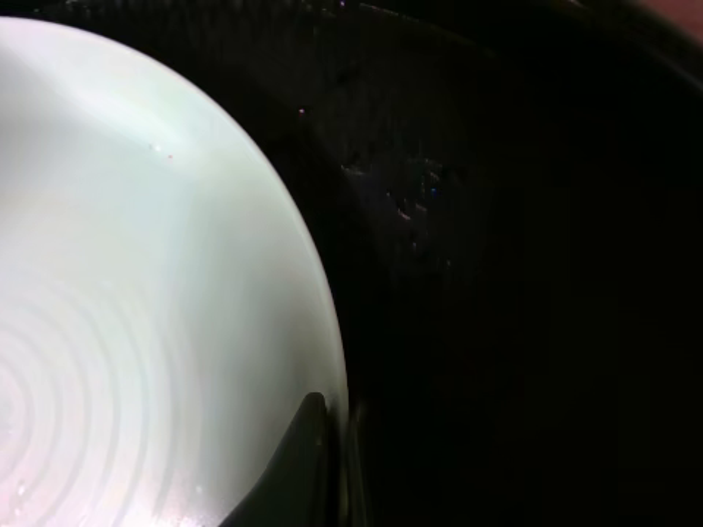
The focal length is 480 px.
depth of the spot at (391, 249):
117 mm.
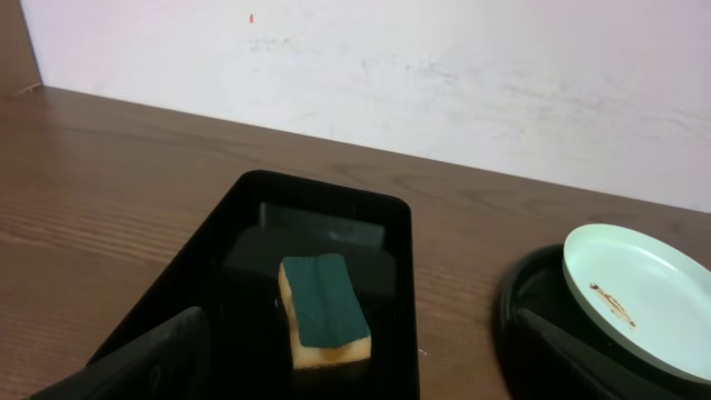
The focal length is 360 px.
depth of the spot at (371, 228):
401 mm.
